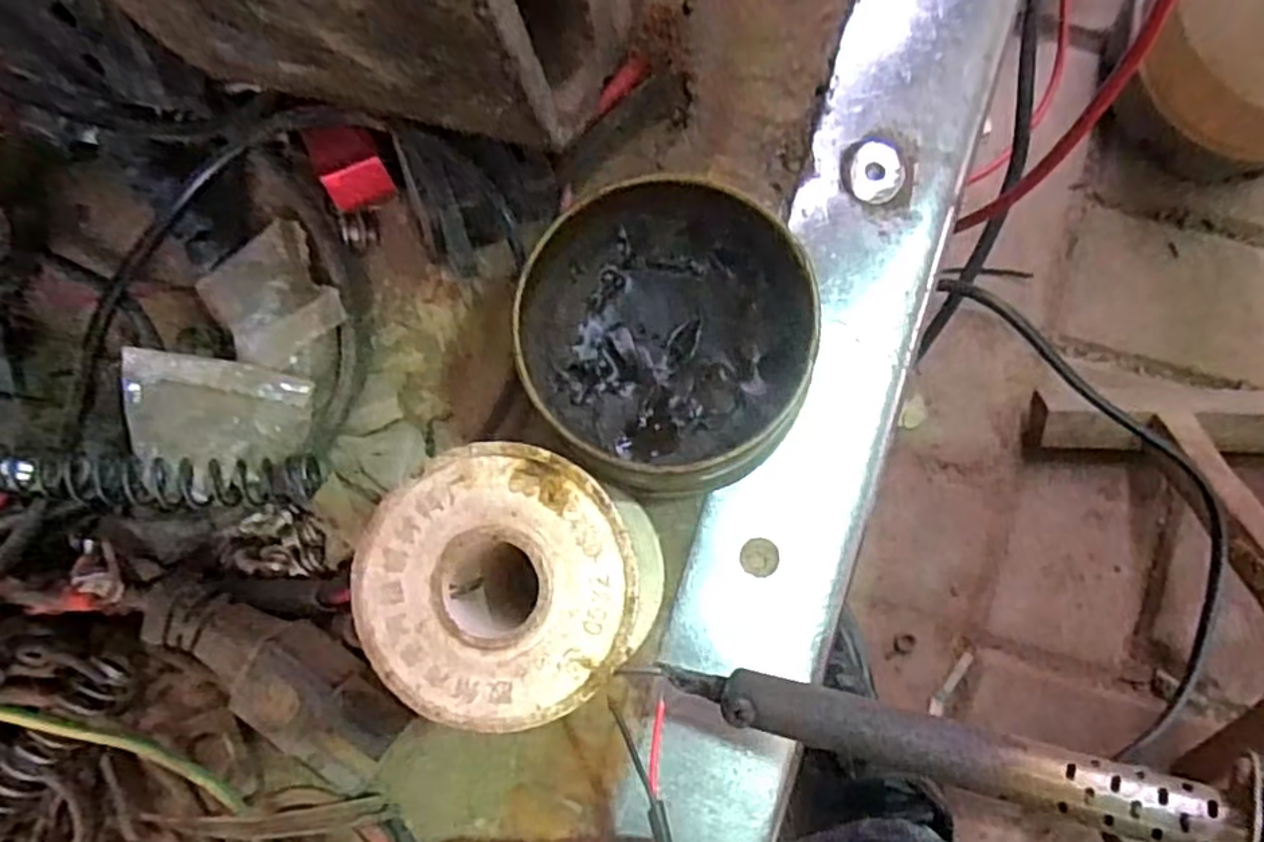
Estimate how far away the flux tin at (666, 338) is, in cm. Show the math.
Edge pixels: (666, 175), (666, 500)
Physical size ≈ 7.4 cm
Size in the image = 500 − 175 = 325 px
Focal length ≈ 800 px
Depth = focal length × physical size ÷ size in the image = 800 × 7.4 ÷ 325 = 18.2 cm
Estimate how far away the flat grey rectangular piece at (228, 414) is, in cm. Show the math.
Edge pixels: (122, 398), (311, 425)
Physical size ≈ 4.5 cm
Size in the image = √((311 − 122)² + (425 − 398)²) = 191 px
Depth = focal length × physical size ÷ size in the image = 800 × 4.5 ÷ 191 = 18.8 cm
